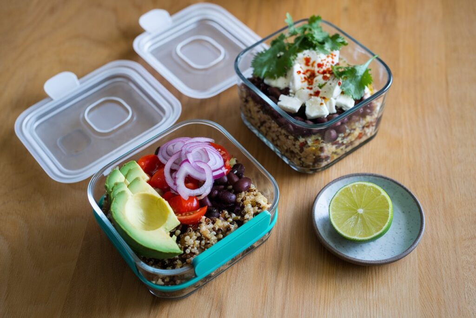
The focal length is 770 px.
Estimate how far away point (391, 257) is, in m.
0.662
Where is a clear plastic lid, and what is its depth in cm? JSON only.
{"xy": [95, 119], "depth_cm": 80.2}
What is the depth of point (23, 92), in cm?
82.2
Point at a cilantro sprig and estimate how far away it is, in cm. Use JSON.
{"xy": [290, 50], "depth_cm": 73.8}
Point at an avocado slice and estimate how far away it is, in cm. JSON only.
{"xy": [145, 223], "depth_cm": 62.7}
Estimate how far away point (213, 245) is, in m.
0.624
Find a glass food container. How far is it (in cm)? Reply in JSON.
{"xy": [214, 253], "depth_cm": 62.2}
